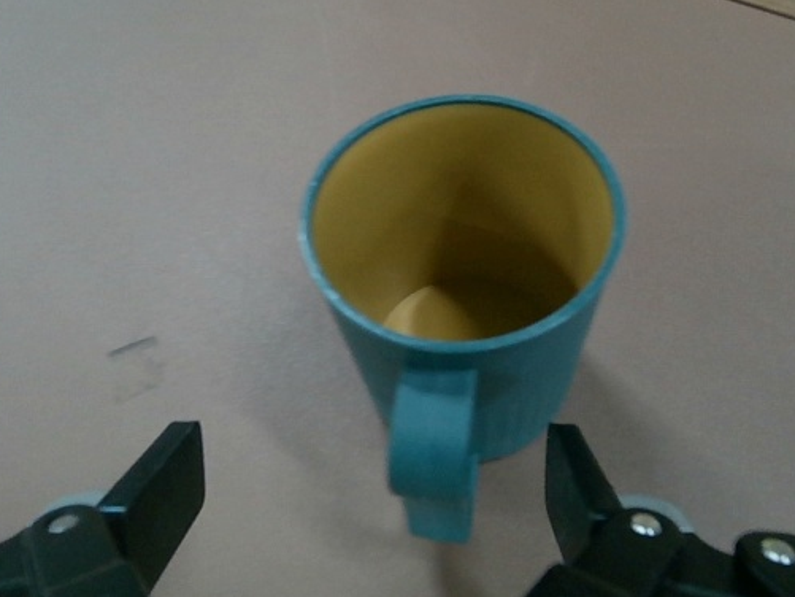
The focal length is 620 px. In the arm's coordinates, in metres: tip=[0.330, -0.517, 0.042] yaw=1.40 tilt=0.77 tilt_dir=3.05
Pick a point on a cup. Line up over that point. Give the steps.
Cup: pixel (464, 254)
Spot straight below the gripper: (396, 512)
Error right in the picture ~ 0.029 m
Error up in the picture ~ 0.088 m
Picture right, in the arm's axes = (cos(yaw), sin(yaw)) = (cos(1.40), sin(1.40)) = (0.170, 0.985)
Picture up, in the arm's axes = (-sin(yaw), cos(yaw)) = (-0.985, 0.170)
Move = error right * picture right + error up * picture up = 0.029 * (0.170, 0.985) + 0.088 * (-0.985, 0.170) = (-0.082, 0.044) m
Target = tip + move = (0.330, -0.517) + (-0.082, 0.044) = (0.248, -0.473) m
Distance to move = sqrt((-0.082)**2 + 0.044**2) = 0.093 m
Lined up before moving (within 0.02 m)? 0.093 >= 0.02, so no
